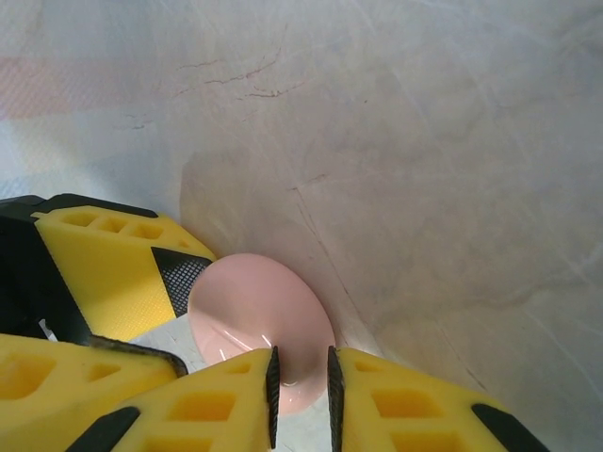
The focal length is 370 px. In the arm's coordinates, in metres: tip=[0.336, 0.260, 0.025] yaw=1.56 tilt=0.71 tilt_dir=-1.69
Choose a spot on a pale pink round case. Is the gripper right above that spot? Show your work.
Pale pink round case: at (250, 303)
Spot straight below the gripper: (303, 366)
Error right in the picture ≈ -0.015 m
Error up in the picture ≈ 0.014 m
Picture right, in the arm's axes = (cos(yaw), sin(yaw)) = (cos(1.56), sin(1.56)) = (0.011, 1.000)
Picture up, in the arm's axes = (-sin(yaw), cos(yaw)) = (-1.000, 0.011)
Move = error right × picture right + error up × picture up = -0.015 × (0.011, 1.000) + 0.014 × (-1.000, 0.011) = (-0.014, -0.015) m
Goal = tip + move = (0.336, 0.260) + (-0.014, -0.015) = (0.322, 0.245) m
Length of the move = √((-0.014)² + (-0.015)²) = 0.021 m
Lined up (within 0.02 m)? 0.021 ≥ 0.02, so no
